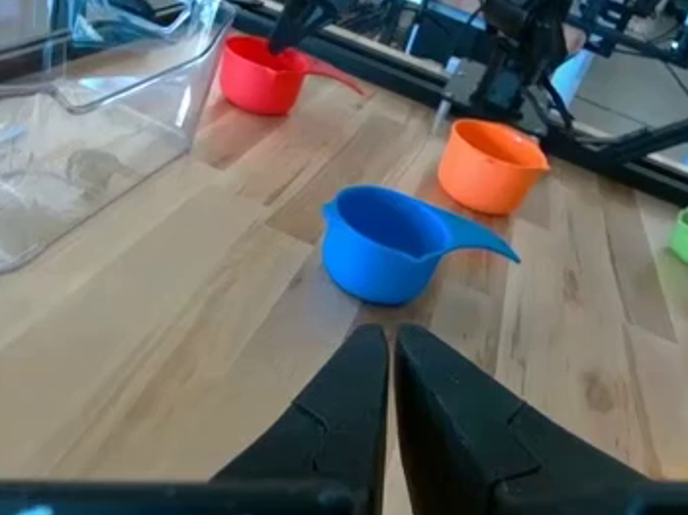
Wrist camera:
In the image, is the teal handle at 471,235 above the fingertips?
Yes.
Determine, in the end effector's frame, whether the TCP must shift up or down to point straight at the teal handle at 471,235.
Move down.
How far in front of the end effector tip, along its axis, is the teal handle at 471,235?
29.2 cm.
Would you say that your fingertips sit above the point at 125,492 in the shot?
Yes.
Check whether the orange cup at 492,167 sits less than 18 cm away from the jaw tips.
no
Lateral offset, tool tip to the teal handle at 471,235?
Probably 7.5 cm right.
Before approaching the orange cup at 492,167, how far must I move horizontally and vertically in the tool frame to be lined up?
Move 11.2 cm right and 6.0 cm down.
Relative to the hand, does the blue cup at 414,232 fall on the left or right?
Should be right.
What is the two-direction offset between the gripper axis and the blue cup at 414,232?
Move 4.0 cm right and 8.1 cm down.
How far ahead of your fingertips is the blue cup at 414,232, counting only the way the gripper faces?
Still 30.2 cm.
